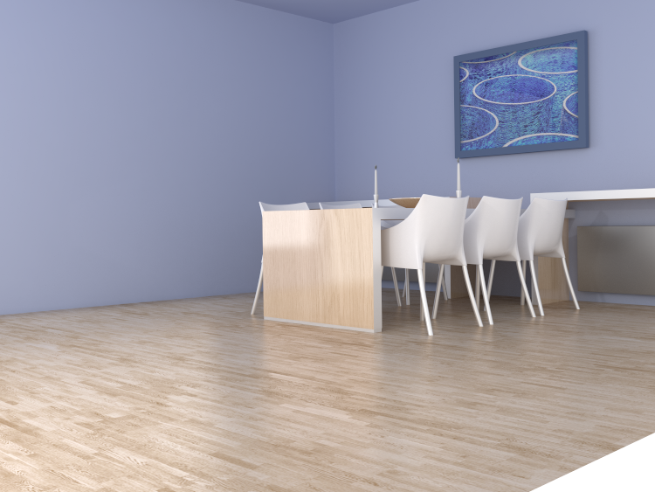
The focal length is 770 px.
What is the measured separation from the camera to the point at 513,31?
6395 mm

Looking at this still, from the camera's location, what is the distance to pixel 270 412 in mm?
2623

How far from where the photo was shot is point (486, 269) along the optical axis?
6.67 m

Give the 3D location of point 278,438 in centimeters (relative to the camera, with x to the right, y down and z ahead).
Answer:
(-14, 56, 230)

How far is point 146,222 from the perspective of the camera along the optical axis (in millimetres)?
6492

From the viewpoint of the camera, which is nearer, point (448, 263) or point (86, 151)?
point (448, 263)

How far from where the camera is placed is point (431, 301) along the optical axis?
20.1ft

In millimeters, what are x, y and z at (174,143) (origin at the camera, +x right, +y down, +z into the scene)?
(-1315, -879, 6667)

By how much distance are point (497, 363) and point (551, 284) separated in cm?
267

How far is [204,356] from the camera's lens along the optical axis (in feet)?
12.3

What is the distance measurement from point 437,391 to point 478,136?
4.09 meters

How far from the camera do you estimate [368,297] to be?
4.48m

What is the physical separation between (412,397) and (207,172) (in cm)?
449

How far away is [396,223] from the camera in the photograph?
6.46 metres

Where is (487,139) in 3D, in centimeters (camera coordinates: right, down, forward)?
(137, -91, 654)

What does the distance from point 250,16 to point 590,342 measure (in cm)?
466

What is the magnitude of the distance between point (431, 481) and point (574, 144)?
4598 millimetres

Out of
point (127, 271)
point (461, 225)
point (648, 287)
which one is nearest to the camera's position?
point (461, 225)

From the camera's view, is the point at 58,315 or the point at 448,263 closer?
the point at 448,263

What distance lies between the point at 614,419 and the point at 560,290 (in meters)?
3.70

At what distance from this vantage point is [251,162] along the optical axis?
7.24 metres

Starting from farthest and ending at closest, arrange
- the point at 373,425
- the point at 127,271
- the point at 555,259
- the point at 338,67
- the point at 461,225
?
the point at 338,67 → the point at 127,271 → the point at 555,259 → the point at 461,225 → the point at 373,425

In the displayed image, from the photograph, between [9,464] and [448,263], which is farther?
[448,263]
